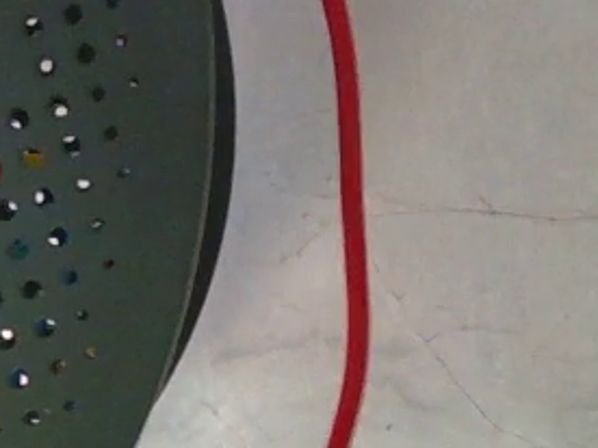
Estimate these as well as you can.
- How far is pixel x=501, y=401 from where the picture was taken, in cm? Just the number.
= 20.1
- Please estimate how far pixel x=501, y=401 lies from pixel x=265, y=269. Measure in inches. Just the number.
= 4.1
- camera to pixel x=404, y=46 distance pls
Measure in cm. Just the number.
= 23.1
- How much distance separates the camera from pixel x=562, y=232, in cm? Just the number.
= 18.8
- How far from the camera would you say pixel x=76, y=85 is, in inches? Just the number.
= 3.6
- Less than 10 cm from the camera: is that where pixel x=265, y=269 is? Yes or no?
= no
